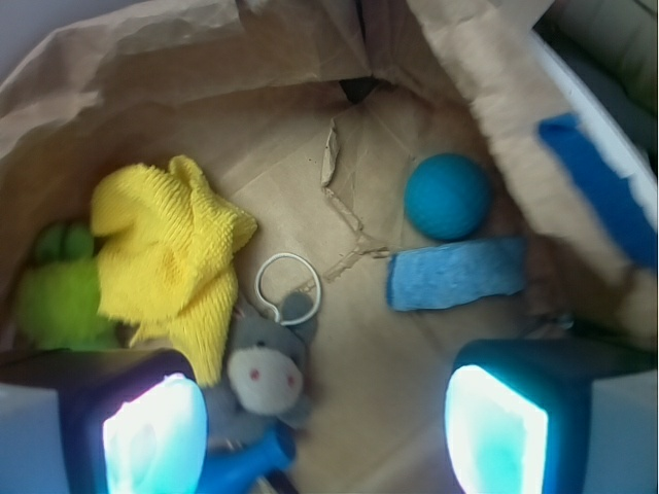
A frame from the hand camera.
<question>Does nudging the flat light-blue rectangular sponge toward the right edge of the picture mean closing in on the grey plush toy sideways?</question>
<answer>No</answer>
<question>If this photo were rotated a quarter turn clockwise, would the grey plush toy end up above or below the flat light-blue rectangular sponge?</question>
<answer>Above</answer>
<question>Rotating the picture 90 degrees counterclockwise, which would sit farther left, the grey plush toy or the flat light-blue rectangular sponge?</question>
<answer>The flat light-blue rectangular sponge</answer>
